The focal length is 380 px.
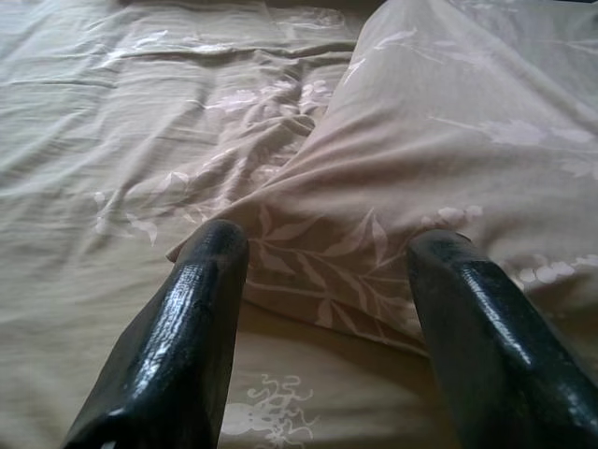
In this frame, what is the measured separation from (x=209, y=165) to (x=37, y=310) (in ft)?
0.733

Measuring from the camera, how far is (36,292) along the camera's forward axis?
12.76 inches

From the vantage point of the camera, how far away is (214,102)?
0.550 meters

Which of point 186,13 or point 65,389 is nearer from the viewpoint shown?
point 65,389

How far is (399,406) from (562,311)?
136mm

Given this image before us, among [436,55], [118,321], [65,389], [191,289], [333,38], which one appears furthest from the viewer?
[333,38]

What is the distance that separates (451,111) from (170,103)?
1.233 ft

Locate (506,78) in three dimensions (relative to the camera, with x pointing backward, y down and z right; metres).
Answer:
(-0.424, -0.164, 0.233)

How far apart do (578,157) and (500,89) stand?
131mm

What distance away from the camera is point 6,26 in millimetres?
625

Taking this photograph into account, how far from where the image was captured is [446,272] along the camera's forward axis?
78 mm

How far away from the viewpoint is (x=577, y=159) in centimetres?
31.2

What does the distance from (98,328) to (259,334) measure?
5.21 inches

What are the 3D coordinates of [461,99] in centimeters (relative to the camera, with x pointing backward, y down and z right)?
(-39.3, -13.0, 16.7)

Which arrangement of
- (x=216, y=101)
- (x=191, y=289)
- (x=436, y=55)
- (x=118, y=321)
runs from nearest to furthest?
(x=191, y=289) < (x=118, y=321) < (x=436, y=55) < (x=216, y=101)

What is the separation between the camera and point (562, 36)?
0.508m

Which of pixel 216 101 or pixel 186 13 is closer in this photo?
pixel 216 101

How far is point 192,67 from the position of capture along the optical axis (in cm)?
60.4

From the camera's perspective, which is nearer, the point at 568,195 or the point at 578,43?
the point at 568,195

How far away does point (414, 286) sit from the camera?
100 millimetres

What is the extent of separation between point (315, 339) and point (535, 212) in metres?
0.196

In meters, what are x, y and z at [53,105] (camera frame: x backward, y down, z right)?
(-0.502, -0.159, -0.334)

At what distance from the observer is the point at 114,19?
26.76 inches
